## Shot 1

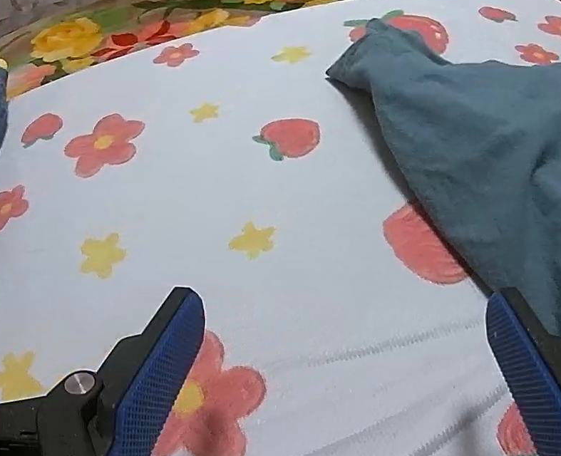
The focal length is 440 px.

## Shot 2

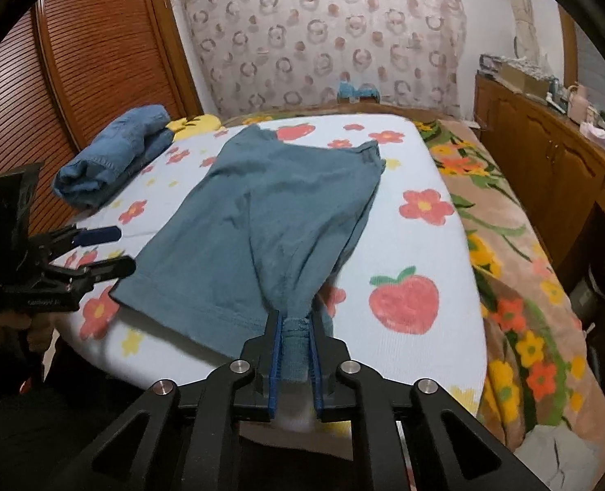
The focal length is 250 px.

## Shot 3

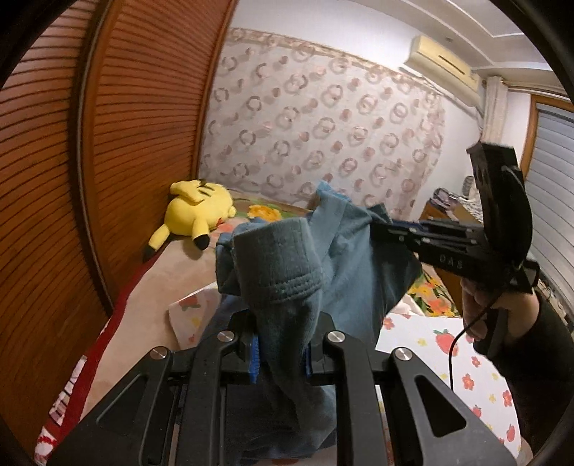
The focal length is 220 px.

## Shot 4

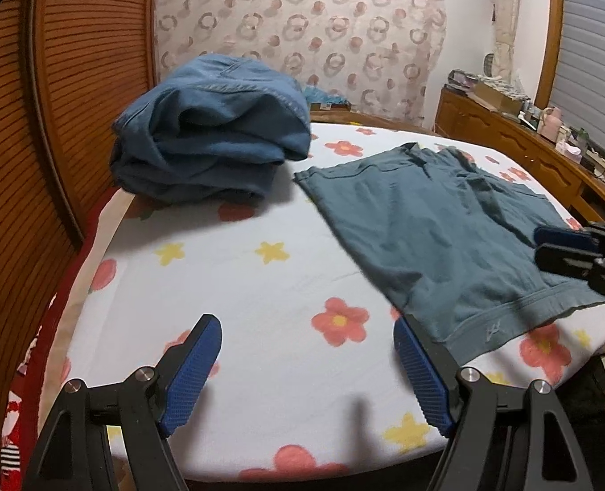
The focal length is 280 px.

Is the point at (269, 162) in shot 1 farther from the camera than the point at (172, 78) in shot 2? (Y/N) N
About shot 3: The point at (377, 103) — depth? ~153.8 centimetres
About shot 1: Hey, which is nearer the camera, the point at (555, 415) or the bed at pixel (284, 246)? The point at (555, 415)
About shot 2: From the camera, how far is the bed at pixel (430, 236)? ~21.3 centimetres
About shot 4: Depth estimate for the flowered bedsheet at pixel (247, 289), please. ~17.9 centimetres
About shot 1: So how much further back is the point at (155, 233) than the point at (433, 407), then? ~6.4 centimetres
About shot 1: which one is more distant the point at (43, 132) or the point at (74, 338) The point at (43, 132)
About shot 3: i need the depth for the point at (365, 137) ~170.4 centimetres
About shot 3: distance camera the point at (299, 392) ~8.3 centimetres
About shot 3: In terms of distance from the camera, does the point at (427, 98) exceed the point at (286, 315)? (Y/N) Y
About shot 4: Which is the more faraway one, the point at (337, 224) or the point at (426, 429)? The point at (337, 224)
